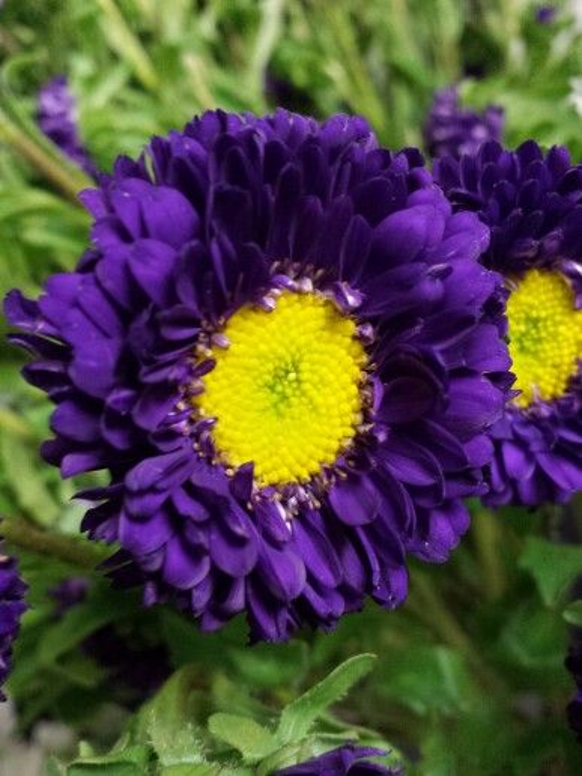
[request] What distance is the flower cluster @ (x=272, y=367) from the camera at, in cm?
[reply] 16
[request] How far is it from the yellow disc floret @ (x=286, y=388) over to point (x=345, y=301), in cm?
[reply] 1
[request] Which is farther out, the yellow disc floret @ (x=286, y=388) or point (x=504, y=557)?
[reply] point (x=504, y=557)
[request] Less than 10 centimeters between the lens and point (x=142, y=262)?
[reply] no
